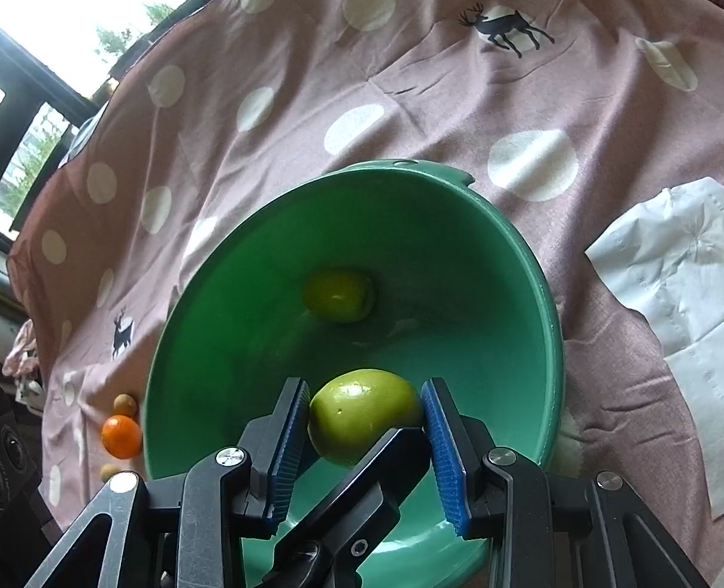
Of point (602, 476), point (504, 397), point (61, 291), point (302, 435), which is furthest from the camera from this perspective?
point (61, 291)

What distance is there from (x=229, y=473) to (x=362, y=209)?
148 mm

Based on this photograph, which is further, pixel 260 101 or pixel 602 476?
pixel 260 101

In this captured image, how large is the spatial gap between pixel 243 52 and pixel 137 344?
0.401 m

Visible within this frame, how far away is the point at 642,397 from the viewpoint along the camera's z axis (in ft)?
0.413

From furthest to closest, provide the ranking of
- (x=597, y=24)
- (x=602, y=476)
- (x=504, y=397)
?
(x=597, y=24)
(x=504, y=397)
(x=602, y=476)

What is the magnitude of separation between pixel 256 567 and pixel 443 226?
0.181m

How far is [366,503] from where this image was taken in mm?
82

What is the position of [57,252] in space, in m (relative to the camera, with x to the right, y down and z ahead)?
(-0.584, -0.079, 0.528)

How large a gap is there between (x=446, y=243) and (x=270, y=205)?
0.098m

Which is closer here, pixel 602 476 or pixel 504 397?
pixel 602 476

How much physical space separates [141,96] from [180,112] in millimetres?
92

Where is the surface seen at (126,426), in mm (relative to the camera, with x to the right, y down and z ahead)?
(-229, 128, 290)

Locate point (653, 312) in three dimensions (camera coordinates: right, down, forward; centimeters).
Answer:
(13.9, 0.9, 13.6)

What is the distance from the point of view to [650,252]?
149mm

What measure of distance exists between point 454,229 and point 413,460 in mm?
99

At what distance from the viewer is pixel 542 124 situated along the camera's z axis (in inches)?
8.86

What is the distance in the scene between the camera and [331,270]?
22.2 centimetres

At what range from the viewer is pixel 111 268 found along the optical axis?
527mm

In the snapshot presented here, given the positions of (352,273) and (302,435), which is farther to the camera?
(352,273)

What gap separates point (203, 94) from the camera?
17.09 inches

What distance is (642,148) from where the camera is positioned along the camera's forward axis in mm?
177

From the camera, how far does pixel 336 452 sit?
4.31 inches
